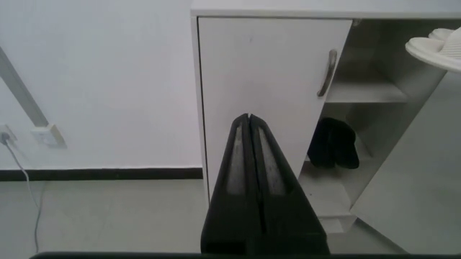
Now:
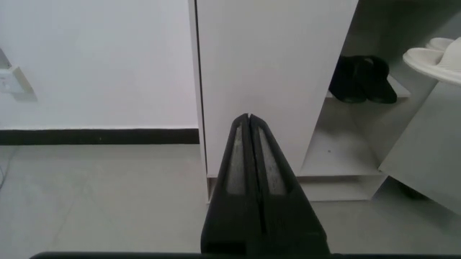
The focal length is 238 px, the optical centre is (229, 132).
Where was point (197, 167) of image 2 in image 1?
[201, 202]
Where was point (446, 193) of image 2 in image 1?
[398, 237]
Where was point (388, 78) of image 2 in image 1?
[355, 143]
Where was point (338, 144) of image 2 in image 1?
[318, 187]
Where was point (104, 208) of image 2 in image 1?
[125, 240]
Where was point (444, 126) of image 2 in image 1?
[393, 190]
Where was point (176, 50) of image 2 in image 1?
[185, 113]
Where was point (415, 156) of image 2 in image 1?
[375, 207]
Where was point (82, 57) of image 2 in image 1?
[107, 118]
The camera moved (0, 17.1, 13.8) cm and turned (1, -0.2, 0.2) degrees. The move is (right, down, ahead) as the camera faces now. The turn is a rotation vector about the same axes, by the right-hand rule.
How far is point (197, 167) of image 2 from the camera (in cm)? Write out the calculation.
Same point in image 1: (201, 202)
Lens distortion: small
Corrected for the turn = (201, 202) rotated by (-1, 0.2, -0.2) degrees = (202, 207)
Shift in y = 207 - 167 = 40 px
Pixels from centre = 207 - 132 = 75 px
Depth = (focal length * move down - pixels from centre * move ahead) / shift = (238 * 17.1 - 75 * 13.8) / 40 = (4069.8 - 1035) / 40 = 3034.8 / 40 = 75.9 cm
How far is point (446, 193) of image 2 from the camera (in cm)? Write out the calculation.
Same point in image 1: (398, 237)
Lens distortion: small
Corrected for the turn = (398, 237) rotated by (-1, 0.2, -0.2) degrees = (401, 242)
Shift in y = 242 - 193 = 49 px
Pixels from centre = 242 - 132 = 110 px
Depth = (focal length * move down - pixels from centre * move ahead) / shift = (238 * 17.1 - 110 * 13.8) / 49 = (4069.8 - 1518) / 49 = 2551.8 / 49 = 52.1 cm
